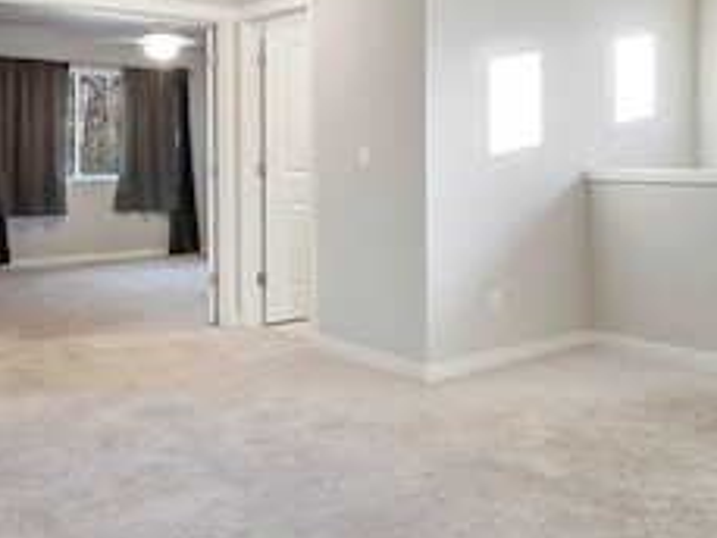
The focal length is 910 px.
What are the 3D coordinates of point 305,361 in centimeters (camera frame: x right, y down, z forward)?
(-27, 50, 543)

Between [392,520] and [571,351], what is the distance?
2564 millimetres

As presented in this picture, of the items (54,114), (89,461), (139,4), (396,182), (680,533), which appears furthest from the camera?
(54,114)

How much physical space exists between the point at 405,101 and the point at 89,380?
7.28 feet

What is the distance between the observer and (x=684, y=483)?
321 centimetres

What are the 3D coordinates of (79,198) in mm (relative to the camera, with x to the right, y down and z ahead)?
(-3092, -870, 10925)

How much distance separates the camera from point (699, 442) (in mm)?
3629

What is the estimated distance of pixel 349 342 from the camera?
5454 millimetres

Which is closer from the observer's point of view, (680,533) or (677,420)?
(680,533)

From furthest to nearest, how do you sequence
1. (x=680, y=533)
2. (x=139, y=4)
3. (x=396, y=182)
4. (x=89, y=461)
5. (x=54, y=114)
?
(x=54, y=114)
(x=139, y=4)
(x=396, y=182)
(x=89, y=461)
(x=680, y=533)

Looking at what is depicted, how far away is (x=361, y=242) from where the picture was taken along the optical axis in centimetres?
526

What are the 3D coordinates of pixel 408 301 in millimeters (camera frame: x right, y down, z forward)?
(292, 157, 4909)

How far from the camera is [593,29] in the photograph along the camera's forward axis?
543 centimetres

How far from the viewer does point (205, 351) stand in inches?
228

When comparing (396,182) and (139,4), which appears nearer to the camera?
(396,182)

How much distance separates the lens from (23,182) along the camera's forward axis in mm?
10390

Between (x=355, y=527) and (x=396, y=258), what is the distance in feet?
7.05

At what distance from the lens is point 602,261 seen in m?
5.40

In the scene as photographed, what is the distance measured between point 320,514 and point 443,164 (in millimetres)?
2167

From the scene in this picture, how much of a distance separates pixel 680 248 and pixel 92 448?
3.08 m

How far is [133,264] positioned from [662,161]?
6526 millimetres

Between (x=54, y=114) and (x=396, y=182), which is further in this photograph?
(x=54, y=114)

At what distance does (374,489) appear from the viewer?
132 inches
